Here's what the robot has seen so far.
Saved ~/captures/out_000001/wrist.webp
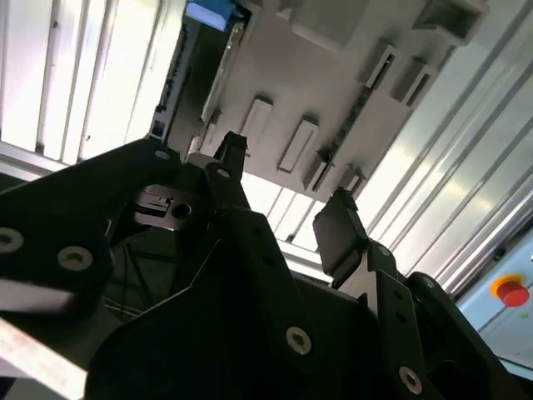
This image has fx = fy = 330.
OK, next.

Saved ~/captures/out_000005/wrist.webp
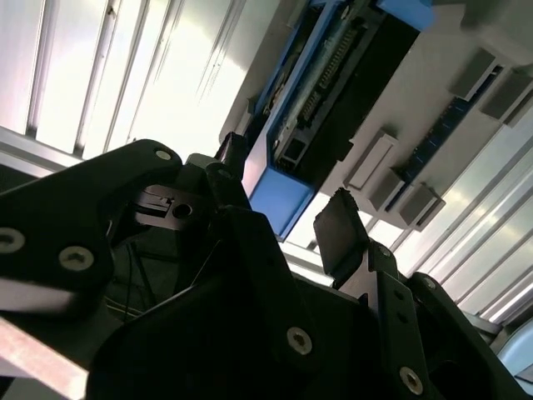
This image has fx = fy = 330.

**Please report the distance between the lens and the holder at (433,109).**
Roughly 269 mm from the viewpoint.

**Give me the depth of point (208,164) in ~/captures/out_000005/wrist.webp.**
I'd say 116 mm.

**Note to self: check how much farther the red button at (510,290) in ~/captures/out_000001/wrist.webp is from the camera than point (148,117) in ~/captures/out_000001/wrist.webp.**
Approximately 53 mm.

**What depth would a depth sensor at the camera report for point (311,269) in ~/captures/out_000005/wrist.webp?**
Estimated at 362 mm.

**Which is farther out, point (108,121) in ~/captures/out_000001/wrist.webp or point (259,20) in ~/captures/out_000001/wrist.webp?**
I think point (108,121) in ~/captures/out_000001/wrist.webp.

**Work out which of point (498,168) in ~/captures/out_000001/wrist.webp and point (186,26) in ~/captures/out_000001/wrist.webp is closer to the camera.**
Point (186,26) in ~/captures/out_000001/wrist.webp is nearer the lens.

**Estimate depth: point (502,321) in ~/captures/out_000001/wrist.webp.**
That's 417 mm.

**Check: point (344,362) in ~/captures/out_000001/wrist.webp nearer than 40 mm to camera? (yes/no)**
no

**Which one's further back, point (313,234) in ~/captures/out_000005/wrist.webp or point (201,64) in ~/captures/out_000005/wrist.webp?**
Looks like point (313,234) in ~/captures/out_000005/wrist.webp.

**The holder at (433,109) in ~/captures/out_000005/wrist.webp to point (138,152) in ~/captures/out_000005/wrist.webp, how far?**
approx 252 mm

